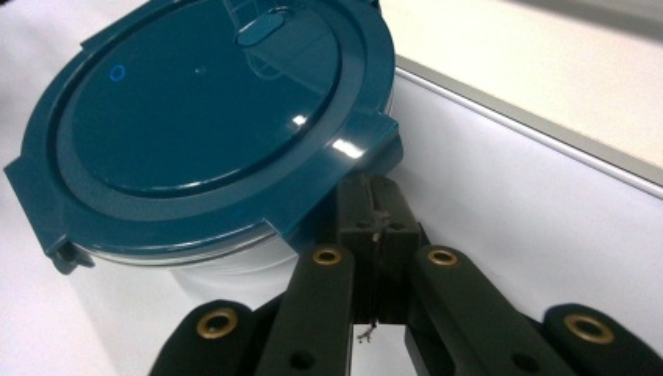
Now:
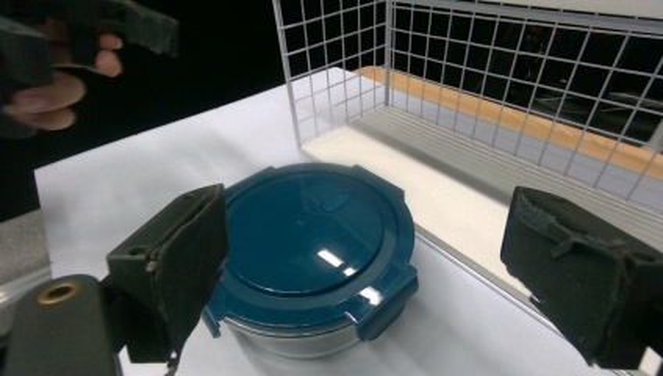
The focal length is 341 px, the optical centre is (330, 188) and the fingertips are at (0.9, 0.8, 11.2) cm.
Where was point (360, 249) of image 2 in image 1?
[301, 95]
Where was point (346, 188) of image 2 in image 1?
[278, 5]
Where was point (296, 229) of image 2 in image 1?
[194, 82]
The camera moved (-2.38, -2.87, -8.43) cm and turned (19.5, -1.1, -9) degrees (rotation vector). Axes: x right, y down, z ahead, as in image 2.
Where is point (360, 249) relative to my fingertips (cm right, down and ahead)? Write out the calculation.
Same point in image 1: (301, 95)
Lens distortion: small
Without the rotation = (301, 95) rotated by (-19.5, 1.1, 9) degrees = (314, 210)
Shift in x = 314 - 360 = -46 px
Pixels from centre = 314 - 330 = -16 px
Depth = (focal length × move right - pixels from centre × move ahead) / shift = (341 × (-2.38) - (-16) × (-8.43)) / (-46) = (-811.58 - 134.88) / (-46) = -946.46 / (-46) = 20.6 cm
Right of the camera = (x - centre x) × depth / focal length = (360 - 330) × 20.6 / 341 = 1.8 cm
Down from the camera = (y - centre y) × depth / focal length = (249 - 188) × 20.6 / 341 = 3.7 cm
Offset = (right, down, depth) - fingertips = (1.8, 3.7, 20.6) - (0.9, 0.8, 11.2) = (0.9, 2.9, 9.4) cm
Between the fingers? no
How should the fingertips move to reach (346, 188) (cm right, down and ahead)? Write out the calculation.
Same point in image 1: (278, 5)
Lens distortion: small
Without the rotation = (278, 5) rotated by (-19.5, 1.1, 9) degrees = (308, 131)
Shift in y = 131 - 188 = -57 px
Pixels from centre = 131 - 188 = -57 px
Depth = (focal length × move down - pixels from centre × move ahead) / shift = (341 × (-2.87) - (-57) × (-8.43)) / (-57) = (-978.67 - 480.51) / (-57) = -1459.18 / (-57) = 25.6 cm
Right of the camera = (x - centre x) × depth / focal length = (346 - 330) × 25.6 / 341 = 1.2 cm
Down from the camera = (y - centre y) × depth / focal length = (188 - 188) × 25.6 / 341 = 0.0 cm
Offset = (right, down, depth) - fingertips = (1.2, 0.0, 25.6) - (0.9, 0.8, 11.2) = (0.3, -0.8, 14.4) cm
Between the fingers? no
